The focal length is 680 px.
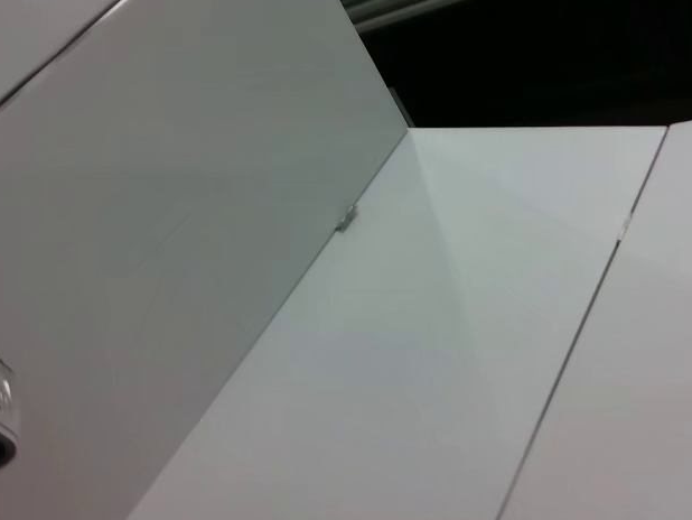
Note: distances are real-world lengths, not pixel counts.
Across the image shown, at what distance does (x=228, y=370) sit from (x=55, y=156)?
1.035 ft

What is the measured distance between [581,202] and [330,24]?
393 millimetres

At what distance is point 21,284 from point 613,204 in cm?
60.9

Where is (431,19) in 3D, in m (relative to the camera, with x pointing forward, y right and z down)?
(2.230, 0.280, -0.786)

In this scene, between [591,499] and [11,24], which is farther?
[11,24]

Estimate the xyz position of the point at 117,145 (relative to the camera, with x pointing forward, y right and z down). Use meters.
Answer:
(0.717, -0.240, -0.120)

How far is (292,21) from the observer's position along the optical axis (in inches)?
33.24

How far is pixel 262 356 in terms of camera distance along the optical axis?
2.719 feet

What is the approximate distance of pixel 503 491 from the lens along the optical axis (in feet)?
1.888

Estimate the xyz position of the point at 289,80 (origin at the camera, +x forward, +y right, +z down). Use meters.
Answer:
(0.851, -0.071, -0.225)

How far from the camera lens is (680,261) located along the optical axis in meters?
0.643

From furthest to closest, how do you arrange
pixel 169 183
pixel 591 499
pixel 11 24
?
pixel 169 183 > pixel 11 24 > pixel 591 499

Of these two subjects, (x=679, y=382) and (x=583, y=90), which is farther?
(x=583, y=90)

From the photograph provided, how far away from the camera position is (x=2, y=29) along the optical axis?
2.102ft

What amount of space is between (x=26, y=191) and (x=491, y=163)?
0.538 m

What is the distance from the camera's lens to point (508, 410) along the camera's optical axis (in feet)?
2.043

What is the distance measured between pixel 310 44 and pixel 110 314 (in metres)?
0.414

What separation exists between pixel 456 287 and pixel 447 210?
0.430 ft

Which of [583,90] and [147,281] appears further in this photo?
[583,90]

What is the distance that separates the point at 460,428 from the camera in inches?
24.98

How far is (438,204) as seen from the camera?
861 mm

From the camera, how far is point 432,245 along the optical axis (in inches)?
32.12

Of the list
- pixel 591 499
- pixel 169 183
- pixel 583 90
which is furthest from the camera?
pixel 583 90
